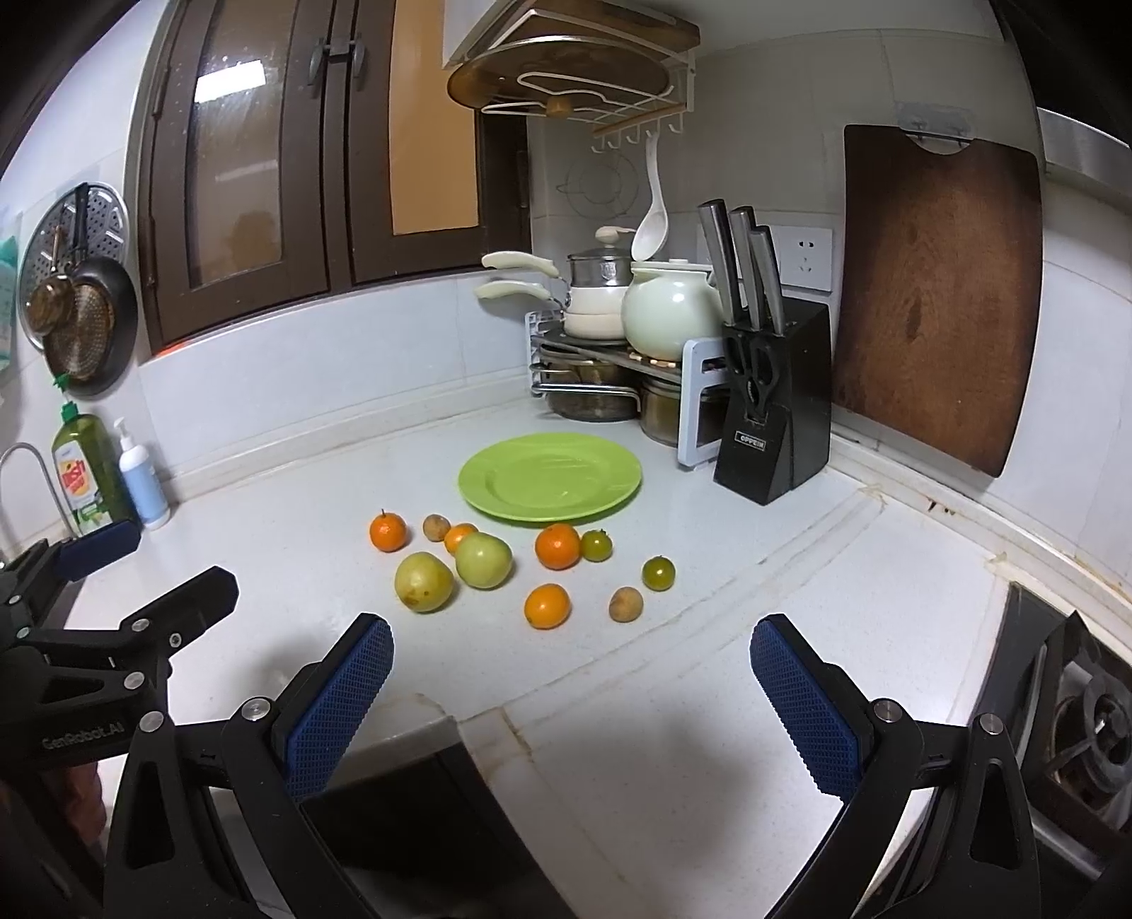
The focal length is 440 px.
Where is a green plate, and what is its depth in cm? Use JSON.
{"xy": [536, 476], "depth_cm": 54.3}
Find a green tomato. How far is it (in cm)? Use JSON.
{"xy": [658, 572], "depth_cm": 35.5}
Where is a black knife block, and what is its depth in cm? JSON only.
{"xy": [780, 448], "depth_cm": 43.7}
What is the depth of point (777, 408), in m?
0.43
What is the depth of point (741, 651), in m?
0.30
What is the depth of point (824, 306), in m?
0.40
